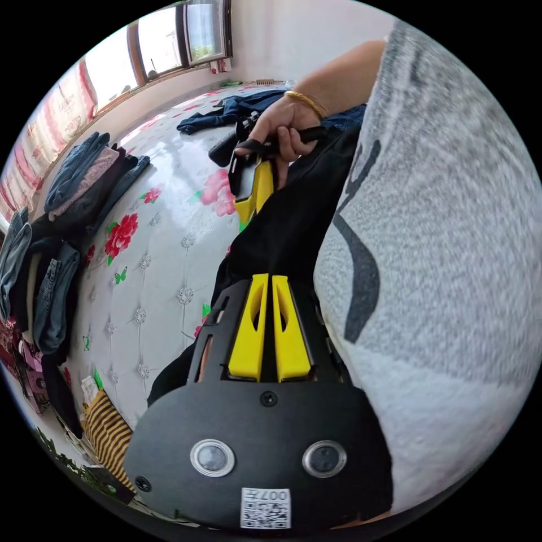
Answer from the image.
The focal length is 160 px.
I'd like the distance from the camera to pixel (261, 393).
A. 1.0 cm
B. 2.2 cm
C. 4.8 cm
C
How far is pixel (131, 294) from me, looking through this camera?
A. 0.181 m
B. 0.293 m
B
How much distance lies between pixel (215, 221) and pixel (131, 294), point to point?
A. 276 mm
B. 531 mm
A
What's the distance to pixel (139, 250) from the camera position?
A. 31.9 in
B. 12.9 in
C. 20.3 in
B
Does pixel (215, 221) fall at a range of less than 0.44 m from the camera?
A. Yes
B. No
A
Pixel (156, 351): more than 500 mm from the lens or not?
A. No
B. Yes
A
